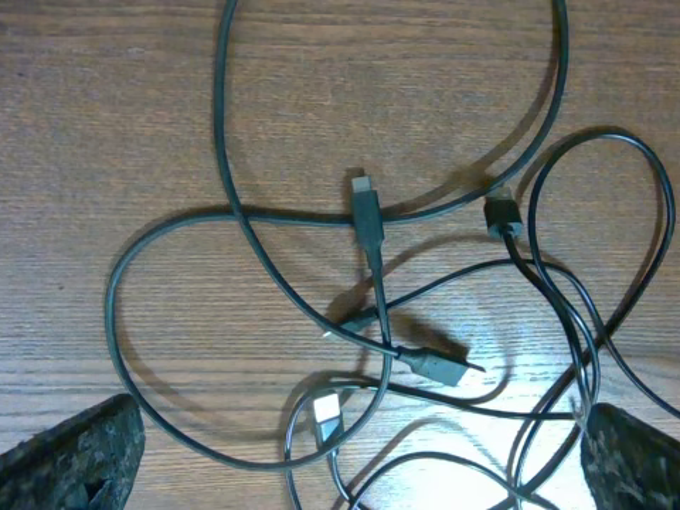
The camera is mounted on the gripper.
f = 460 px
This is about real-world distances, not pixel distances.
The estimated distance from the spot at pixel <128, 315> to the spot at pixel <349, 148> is 13 centimetres.
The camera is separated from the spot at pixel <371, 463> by 24 centimetres.
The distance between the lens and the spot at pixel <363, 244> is 21 centimetres.
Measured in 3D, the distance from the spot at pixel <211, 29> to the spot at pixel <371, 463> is 22 centimetres.
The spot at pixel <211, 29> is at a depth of 19 centimetres.
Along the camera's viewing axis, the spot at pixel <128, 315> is 22 centimetres out.
